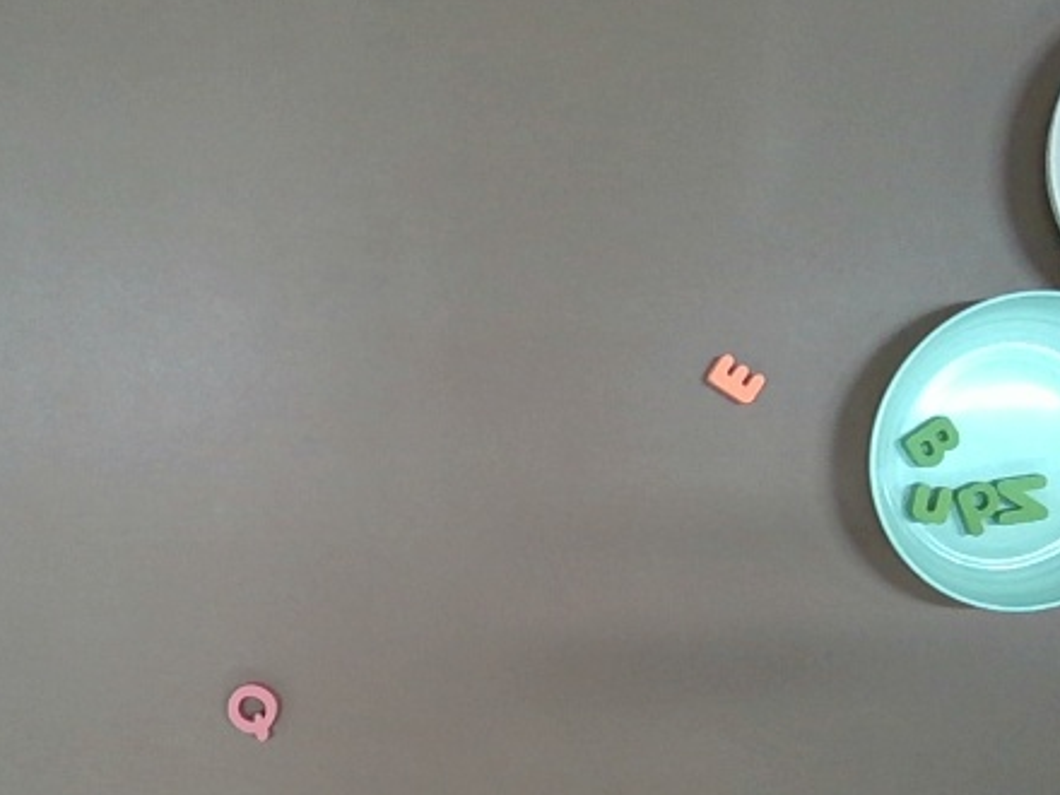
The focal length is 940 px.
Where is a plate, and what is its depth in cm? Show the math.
Location: (1049, 386)
Endpoints: (1025, 292), (1025, 610)
Apparent size = 610 − 292 = 318 px
Actual size ≈ 19.8 cm
Depth = focal length × actual size ÷ apparent size = 940 × 19.8 ÷ 318 = 58.5 cm
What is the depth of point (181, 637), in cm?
62.0
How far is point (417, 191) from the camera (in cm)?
58.4
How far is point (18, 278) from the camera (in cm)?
59.1
